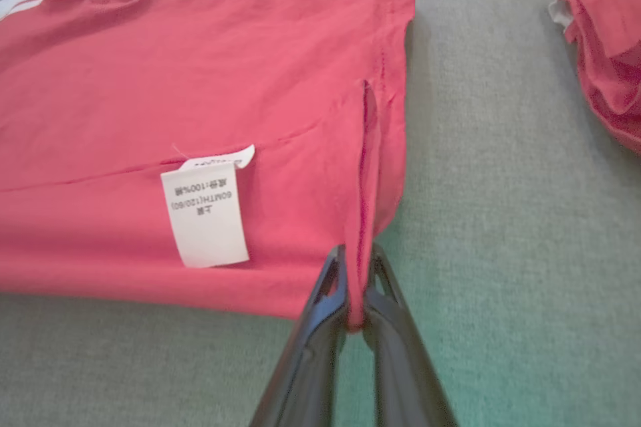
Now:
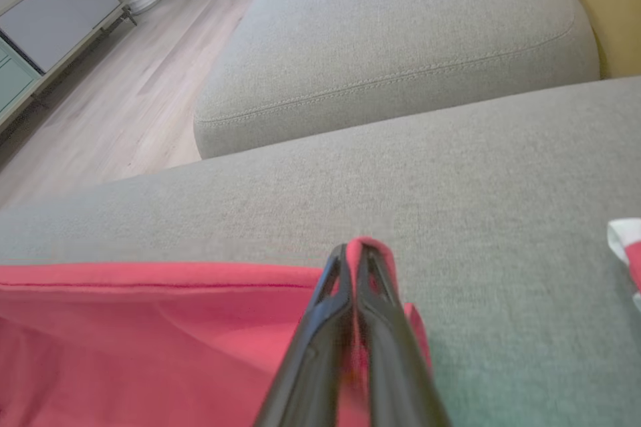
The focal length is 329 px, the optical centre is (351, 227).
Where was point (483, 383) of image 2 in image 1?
[445, 45]
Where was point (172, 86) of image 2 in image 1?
out of view
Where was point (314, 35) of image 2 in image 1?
out of view
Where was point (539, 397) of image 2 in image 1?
[481, 52]
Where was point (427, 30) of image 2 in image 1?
out of view
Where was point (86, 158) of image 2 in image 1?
hidden
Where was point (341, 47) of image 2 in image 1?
out of view
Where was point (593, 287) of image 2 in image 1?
[524, 14]
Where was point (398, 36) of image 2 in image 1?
out of view
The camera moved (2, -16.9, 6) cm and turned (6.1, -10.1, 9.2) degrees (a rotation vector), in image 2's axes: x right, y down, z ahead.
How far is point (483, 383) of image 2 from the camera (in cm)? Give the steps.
Match in image 1: (445, 45)
Lens distortion: small
With the camera's turn undone = (445, 45) rotated by (-6.1, 10.1, -9.2) degrees = (476, 62)
Disparity in y = 62 - 383 = -321 px
Pixels from centre = 62 - 227 = -165 px
Depth = (focal length × move down - pixels from centre × move ahead) / disparity = (329 × (-16.9) - (-165) × 6) / (-321) = (-5560.1 - (-990)) / (-321) = -4570.1 / (-321) = 14.2 cm
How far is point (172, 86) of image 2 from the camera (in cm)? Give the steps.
Match in image 1: out of view, so can't triangulate
Depth by eye ≈ 146.7 cm
